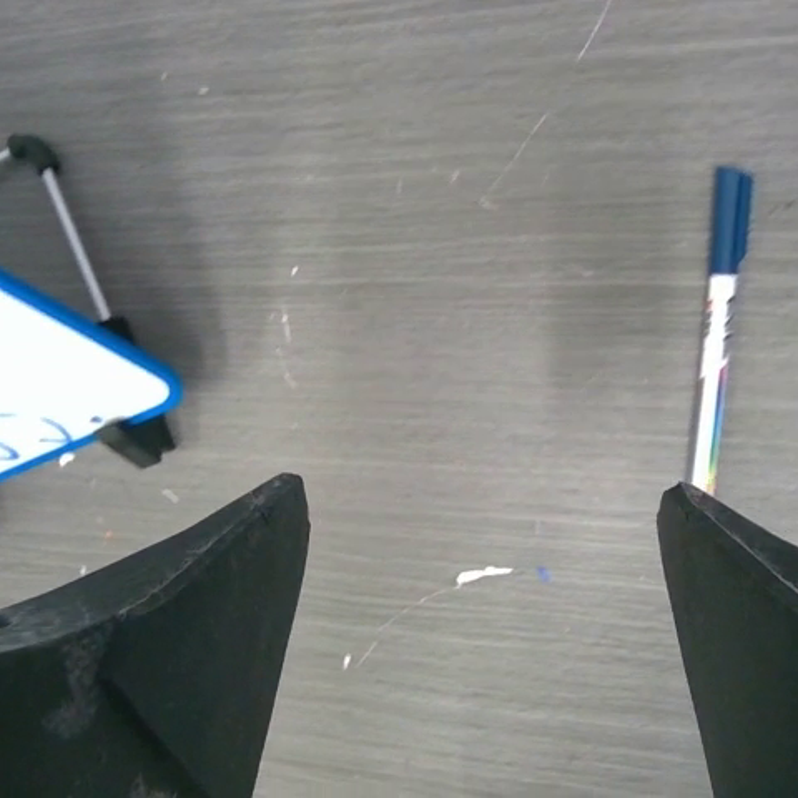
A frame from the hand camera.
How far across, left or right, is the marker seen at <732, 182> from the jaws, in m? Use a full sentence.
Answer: To be in line with the marker seen at <732, 182>, the fingertips should slide 0.095 meters right.
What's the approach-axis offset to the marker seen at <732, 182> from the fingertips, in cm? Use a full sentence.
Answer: Ignoring sideways offset, the marker seen at <732, 182> is ahead of the fingertips along the approach axis by 16.3 centimeters.
